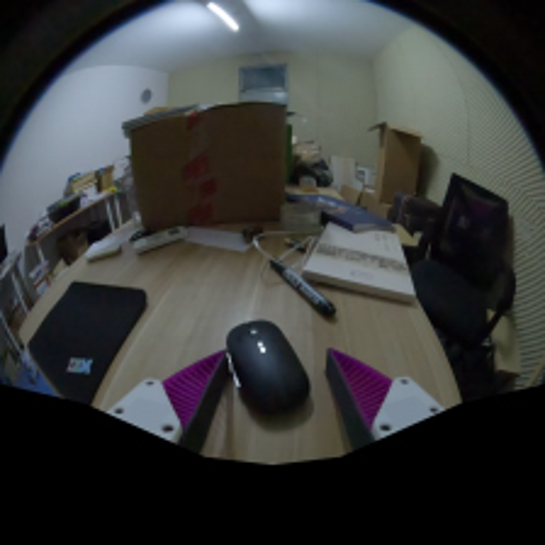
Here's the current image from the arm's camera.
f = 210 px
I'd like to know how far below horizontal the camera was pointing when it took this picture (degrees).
About 33°
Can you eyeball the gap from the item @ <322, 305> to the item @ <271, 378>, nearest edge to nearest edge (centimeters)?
About 8.0 cm
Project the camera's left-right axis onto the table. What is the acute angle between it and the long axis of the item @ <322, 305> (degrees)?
About 61°
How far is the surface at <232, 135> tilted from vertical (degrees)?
About 1°
